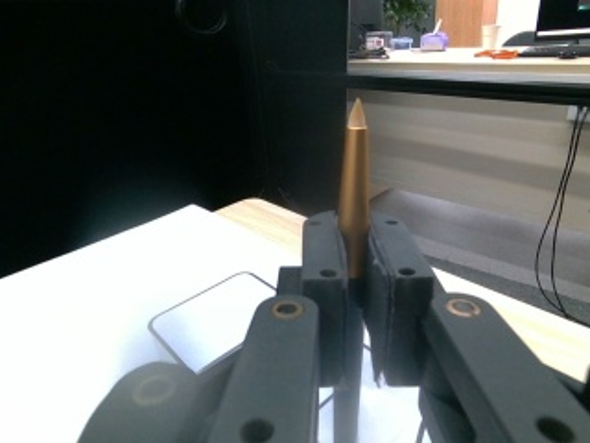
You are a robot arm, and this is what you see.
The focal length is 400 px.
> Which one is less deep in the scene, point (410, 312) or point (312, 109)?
point (410, 312)
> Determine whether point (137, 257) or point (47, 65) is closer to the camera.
point (137, 257)
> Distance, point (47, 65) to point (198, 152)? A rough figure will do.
0.54 m
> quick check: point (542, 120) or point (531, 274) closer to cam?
point (542, 120)
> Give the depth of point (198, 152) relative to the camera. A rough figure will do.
1.53 m
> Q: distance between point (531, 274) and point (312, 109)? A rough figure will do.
0.97 m
